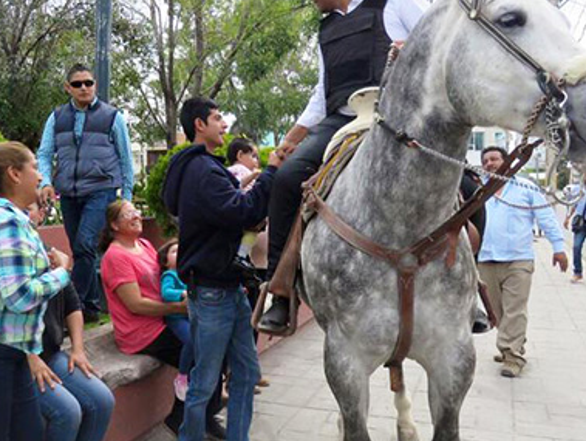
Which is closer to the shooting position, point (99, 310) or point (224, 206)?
point (224, 206)

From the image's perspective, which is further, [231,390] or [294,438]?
[294,438]

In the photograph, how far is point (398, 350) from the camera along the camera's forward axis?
3042 millimetres

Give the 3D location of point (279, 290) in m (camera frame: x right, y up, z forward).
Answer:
(-0.08, -0.37, 3.49)

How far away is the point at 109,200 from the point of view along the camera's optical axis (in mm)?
5487

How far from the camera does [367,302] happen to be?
2.93 metres

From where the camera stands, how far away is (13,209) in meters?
2.75

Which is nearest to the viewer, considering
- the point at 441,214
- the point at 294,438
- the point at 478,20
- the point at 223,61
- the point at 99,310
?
the point at 478,20

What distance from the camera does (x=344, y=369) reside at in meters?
3.04

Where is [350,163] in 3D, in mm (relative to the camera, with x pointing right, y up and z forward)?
(274, 283, 3152)

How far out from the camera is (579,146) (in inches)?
82.4

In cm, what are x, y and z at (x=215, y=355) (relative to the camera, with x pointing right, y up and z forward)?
(-45, -78, 375)

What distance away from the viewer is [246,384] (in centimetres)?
394

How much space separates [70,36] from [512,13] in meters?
14.8

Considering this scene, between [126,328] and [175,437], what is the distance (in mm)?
853

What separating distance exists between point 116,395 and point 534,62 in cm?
321

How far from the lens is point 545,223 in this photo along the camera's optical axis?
23.4 feet

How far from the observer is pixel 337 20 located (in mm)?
3455

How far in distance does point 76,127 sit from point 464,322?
3.73 metres

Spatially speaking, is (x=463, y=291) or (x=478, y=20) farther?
(x=463, y=291)

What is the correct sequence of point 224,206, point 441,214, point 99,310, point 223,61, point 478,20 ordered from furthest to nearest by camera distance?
1. point 223,61
2. point 99,310
3. point 224,206
4. point 441,214
5. point 478,20

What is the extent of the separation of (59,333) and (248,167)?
284 centimetres

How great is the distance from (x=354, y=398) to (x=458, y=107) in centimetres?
142
